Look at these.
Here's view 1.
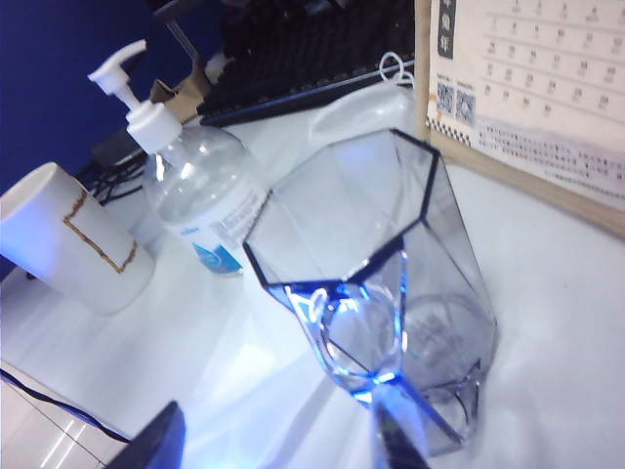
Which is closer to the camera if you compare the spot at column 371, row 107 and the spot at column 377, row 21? The spot at column 371, row 107.
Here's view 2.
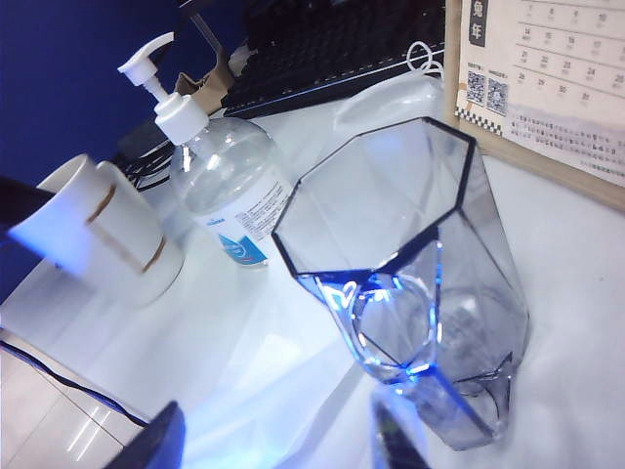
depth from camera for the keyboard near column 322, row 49 0.489 meters.
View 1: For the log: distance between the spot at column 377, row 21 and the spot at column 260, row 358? 0.334 meters.
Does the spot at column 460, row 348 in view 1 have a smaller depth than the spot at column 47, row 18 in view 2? Yes.
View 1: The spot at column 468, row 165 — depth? 0.286 meters.
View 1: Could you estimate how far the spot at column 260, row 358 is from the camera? 0.270 meters.
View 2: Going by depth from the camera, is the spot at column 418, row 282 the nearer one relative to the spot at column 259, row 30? Yes.
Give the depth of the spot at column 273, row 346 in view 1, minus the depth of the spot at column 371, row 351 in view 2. 0.148 meters.
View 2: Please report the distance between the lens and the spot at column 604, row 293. 0.195 meters.
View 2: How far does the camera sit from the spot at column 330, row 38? 0.495 meters.
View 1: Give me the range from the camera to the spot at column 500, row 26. 0.218 meters.
